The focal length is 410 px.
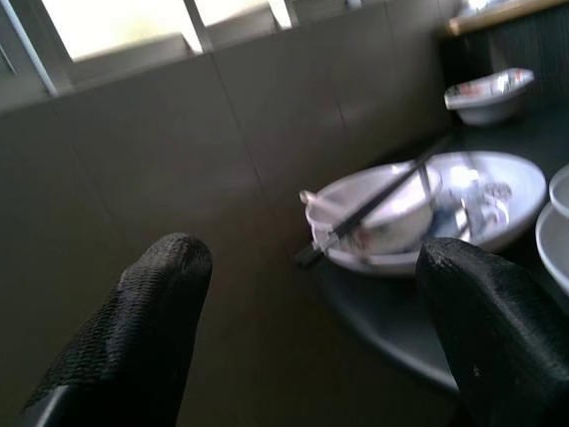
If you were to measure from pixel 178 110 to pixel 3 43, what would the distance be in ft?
0.62

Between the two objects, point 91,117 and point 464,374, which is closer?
point 464,374

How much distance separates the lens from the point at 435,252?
0.09 metres

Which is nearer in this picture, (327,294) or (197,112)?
(327,294)

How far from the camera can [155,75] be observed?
0.45 meters

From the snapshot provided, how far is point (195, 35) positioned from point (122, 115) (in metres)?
0.19

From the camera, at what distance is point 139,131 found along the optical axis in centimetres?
43.6

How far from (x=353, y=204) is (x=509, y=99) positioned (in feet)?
1.19

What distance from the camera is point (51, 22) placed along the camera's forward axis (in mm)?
443

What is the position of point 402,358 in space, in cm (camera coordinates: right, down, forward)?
(8.6, 10.5, 29.4)

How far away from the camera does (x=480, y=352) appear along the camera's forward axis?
0.07m

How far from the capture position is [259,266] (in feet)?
1.80

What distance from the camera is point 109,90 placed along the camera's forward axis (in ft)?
1.35

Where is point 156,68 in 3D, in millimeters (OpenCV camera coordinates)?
(-141, -160, 445)

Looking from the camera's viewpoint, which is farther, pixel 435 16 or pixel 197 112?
pixel 435 16

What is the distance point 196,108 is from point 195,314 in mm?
425

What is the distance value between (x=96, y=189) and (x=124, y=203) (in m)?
0.03

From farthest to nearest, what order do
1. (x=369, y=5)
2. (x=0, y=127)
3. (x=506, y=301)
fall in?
1. (x=369, y=5)
2. (x=0, y=127)
3. (x=506, y=301)

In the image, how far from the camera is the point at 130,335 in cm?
6.3

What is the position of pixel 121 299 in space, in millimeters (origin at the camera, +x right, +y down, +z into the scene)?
(-28, 15, 69)

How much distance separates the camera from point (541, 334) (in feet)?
0.20

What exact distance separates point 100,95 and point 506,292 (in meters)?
0.43

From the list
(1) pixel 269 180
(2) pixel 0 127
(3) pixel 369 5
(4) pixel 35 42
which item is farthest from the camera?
(3) pixel 369 5
